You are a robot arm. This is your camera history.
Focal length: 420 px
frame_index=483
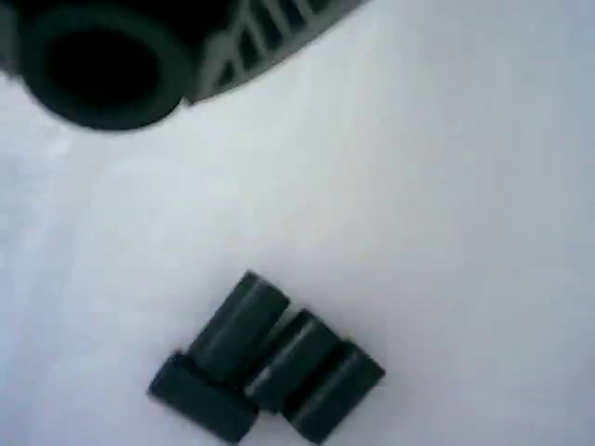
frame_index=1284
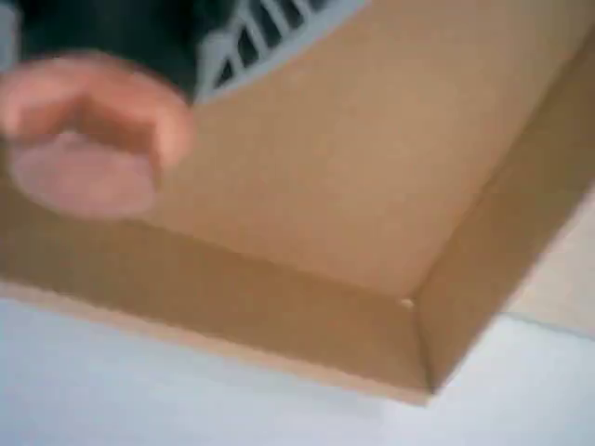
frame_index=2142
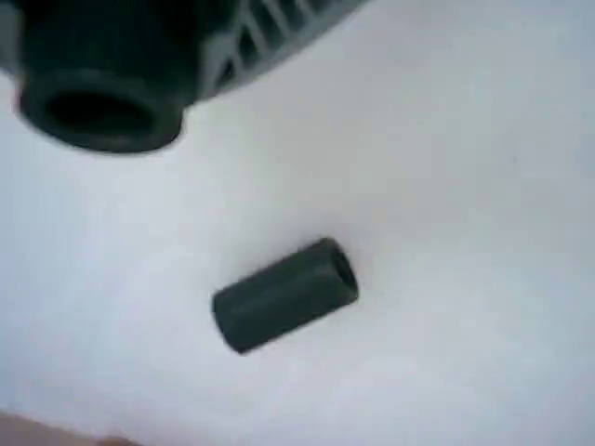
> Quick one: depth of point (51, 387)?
In this image, the depth of point (51, 387) is roughly 0.185 meters.
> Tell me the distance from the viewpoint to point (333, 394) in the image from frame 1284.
Measured from the camera, point (333, 394) in the image from frame 1284 is 0.233 meters away.
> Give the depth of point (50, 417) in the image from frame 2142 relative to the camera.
The camera sees point (50, 417) in the image from frame 2142 at a depth of 0.178 meters.
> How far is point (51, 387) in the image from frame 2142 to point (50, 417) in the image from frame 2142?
The distance separating point (51, 387) in the image from frame 2142 and point (50, 417) in the image from frame 2142 is roughly 0.013 meters.
